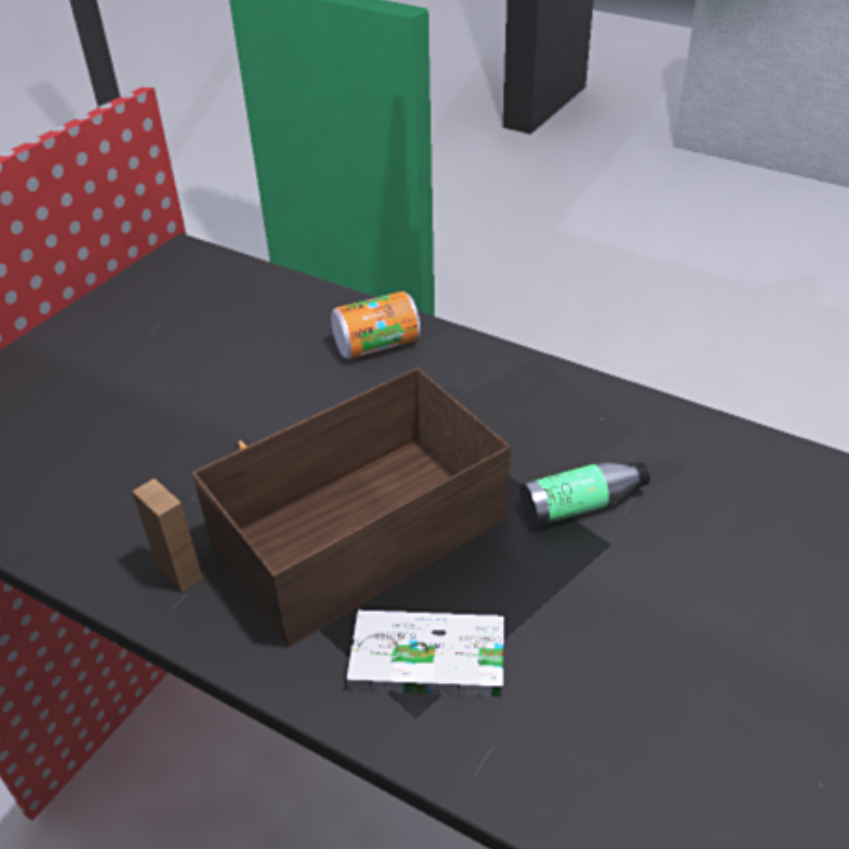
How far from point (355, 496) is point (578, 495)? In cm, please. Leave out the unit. 26.8
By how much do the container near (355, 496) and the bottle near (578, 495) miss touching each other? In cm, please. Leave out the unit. 2.1
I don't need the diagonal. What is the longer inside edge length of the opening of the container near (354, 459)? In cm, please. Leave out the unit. 29.0
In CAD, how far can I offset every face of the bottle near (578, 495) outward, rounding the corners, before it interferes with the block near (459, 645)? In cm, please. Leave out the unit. 13.6
